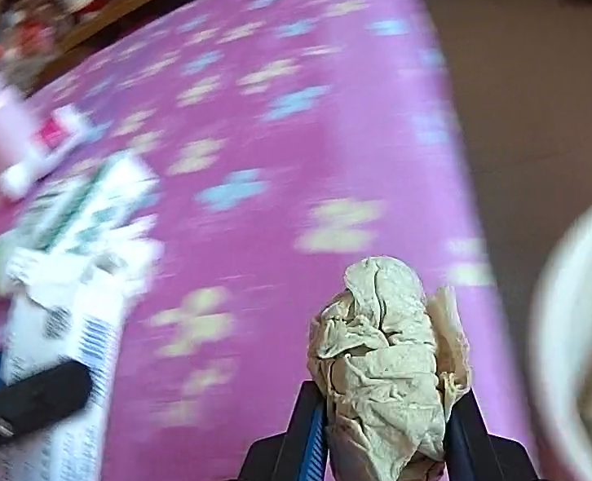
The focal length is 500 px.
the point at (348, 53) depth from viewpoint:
39.9 cm
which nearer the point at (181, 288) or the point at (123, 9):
The point at (181, 288)
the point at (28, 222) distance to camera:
40.1 cm
